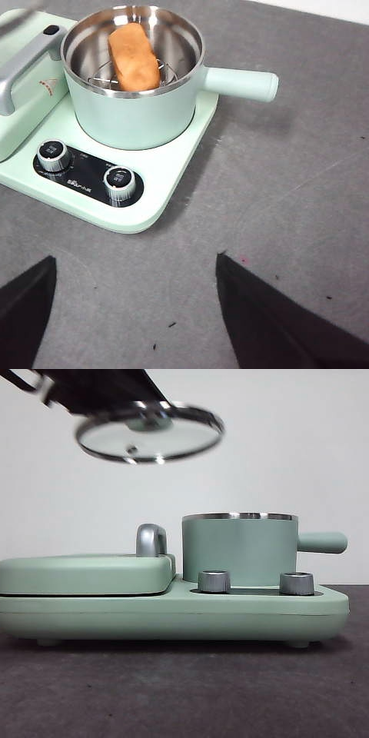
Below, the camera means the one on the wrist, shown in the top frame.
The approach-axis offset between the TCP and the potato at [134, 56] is 0.295 meters.
